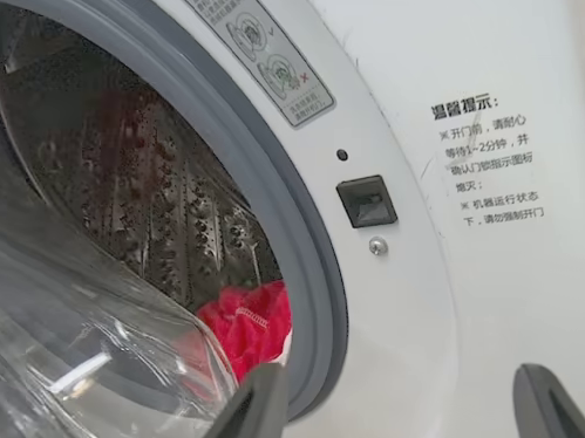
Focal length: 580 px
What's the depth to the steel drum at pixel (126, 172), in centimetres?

The distance from the camera to the steel drum at pixel (126, 172) is 75.9 cm.

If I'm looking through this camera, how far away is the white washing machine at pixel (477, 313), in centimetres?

The depth of the white washing machine at pixel (477, 313) is 23.4 cm.

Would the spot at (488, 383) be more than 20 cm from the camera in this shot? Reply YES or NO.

YES

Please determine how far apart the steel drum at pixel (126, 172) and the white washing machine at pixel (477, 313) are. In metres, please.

The white washing machine at pixel (477, 313) lies at a distance from the steel drum at pixel (126, 172) of about 0.601 m.

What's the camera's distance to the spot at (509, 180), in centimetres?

Seen from the camera, the spot at (509, 180) lies at a depth of 19.8 cm.

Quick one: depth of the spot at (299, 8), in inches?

The z-distance from the camera to the spot at (299, 8) is 8.7 in.

